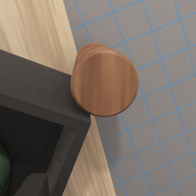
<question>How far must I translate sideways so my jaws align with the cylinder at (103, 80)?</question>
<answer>It comes to 1.4 cm to the left.</answer>
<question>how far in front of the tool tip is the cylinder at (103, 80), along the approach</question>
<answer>1.1 cm along the approach axis.</answer>
